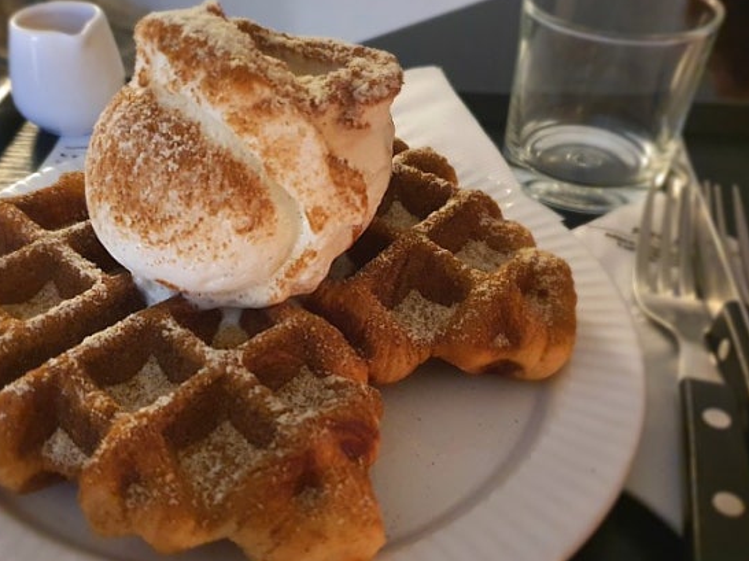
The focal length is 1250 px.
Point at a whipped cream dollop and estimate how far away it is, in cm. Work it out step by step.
Pixel: (239, 158)
Opposite edges: (102, 240), (395, 62)
Size in the image = sqrt((395 - 102)^2 + (240 - 62)^2) = 343 px
Physical size ≈ 9.5 cm
Distance = focal length * physical size / size in the image = 1250 * 9.5 / 343 = 34.6 cm
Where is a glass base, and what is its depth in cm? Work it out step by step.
Pixel: (575, 194)
Opposite edges: (516, 178), (642, 198)
Size in the image = sqrt((642 - 516)^2 + (198 - 178)^2) = 128 px
Physical size ≈ 5.0 cm
Distance = focal length * physical size / size in the image = 1250 * 5.0 / 128 = 48.8 cm
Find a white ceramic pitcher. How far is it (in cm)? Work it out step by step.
Pixel: (63, 65)
Opposite edges: (56, 0), (70, 135)
Size in the image = sqrt((70 - 56)^2 + (135 - 0)^2) = 136 px
Physical size ≈ 5.5 cm
Distance = focal length * physical size / size in the image = 1250 * 5.5 / 136 = 50.6 cm
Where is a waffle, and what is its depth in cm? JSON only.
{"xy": [227, 375], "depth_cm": 35.0}
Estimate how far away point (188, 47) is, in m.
0.339
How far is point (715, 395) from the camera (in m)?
0.366
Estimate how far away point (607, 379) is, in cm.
37.1
